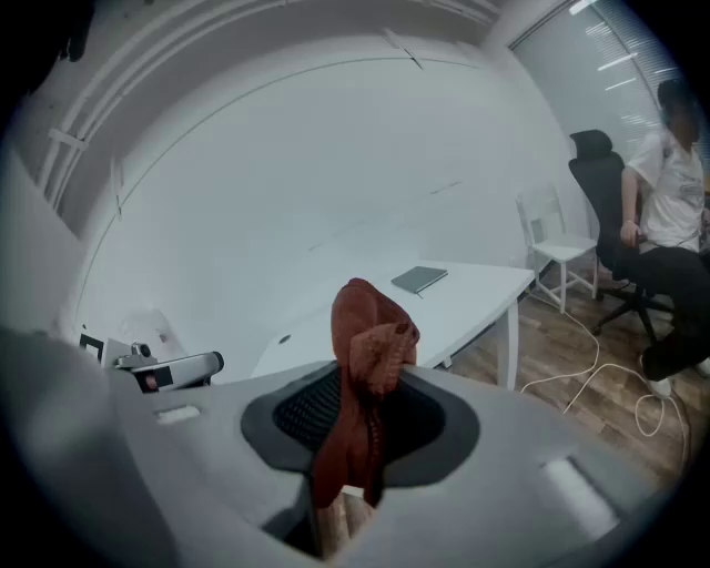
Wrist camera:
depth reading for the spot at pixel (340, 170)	80.8 cm
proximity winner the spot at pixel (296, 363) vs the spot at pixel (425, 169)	The spot at pixel (296, 363)
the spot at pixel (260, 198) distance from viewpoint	77.3 cm
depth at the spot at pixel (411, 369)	8.9 cm
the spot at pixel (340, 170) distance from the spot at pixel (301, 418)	100.3 cm
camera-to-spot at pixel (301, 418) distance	6.4 cm
